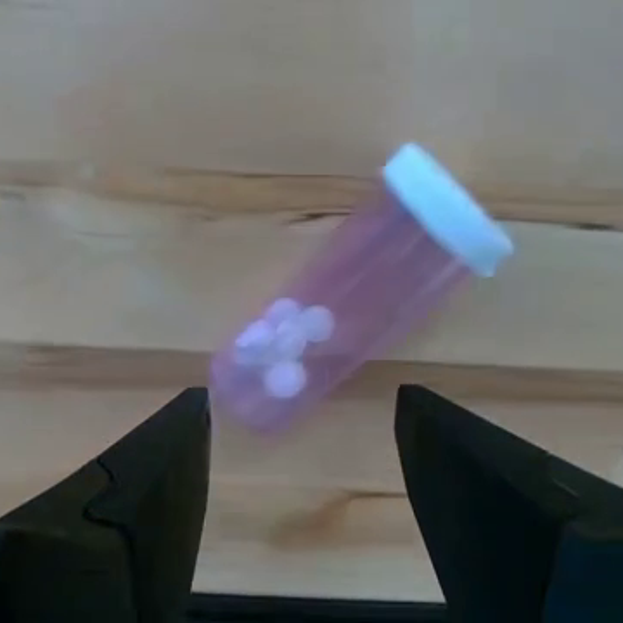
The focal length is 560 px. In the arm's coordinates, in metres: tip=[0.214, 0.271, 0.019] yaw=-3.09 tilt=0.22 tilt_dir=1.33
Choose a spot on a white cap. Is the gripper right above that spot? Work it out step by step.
White cap: pixel (449, 206)
Spot straight below the gripper: (309, 329)
Gap right in the picture ~ 0.025 m
Gap up in the picture ~ 0.034 m
Picture right, in the arm's axes = (cos(yaw), sin(yaw)) = (cos(-3.09), sin(-3.09)) = (-0.999, -0.052)
Picture up, in the arm's axes = (-sin(yaw), cos(yaw)) = (0.052, -0.999)
Move = gap right * picture right + gap up * picture up = 0.025 * (-0.999, -0.052) + 0.034 * (0.052, -0.999) = (-0.023, -0.035) m
New position = tip + move = (0.214, 0.271) + (-0.023, -0.035) = (0.191, 0.236) m
Length of the move = sqrt((-0.023)**2 + (-0.035)**2) = 0.042 m
Lined up (within 0.02 m)? 0.042 >= 0.02, so no
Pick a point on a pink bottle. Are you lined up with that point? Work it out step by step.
Pink bottle: pixel (360, 296)
Spot straight below the gripper: (309, 329)
Gap right in the picture ~ 0.012 m
Gap up in the picture ~ 0.009 m
Picture right, in the arm's axes = (cos(yaw), sin(yaw)) = (cos(-3.09), sin(-3.09)) = (-0.999, -0.052)
Picture up, in the arm's axes = (-sin(yaw), cos(yaw)) = (0.052, -0.999)
Move = gap right * picture right + gap up * picture up = 0.012 * (-0.999, -0.052) + 0.009 * (0.052, -0.999) = (-0.012, -0.010) m
New position = tip + move = (0.214, 0.271) + (-0.012, -0.010) = (0.202, 0.261) m
Length of the move = sqrt((-0.012)**2 + (-0.010)**2) = 0.016 m
Lined up (within 0.02 m)? 0.016 < 0.02, so yes
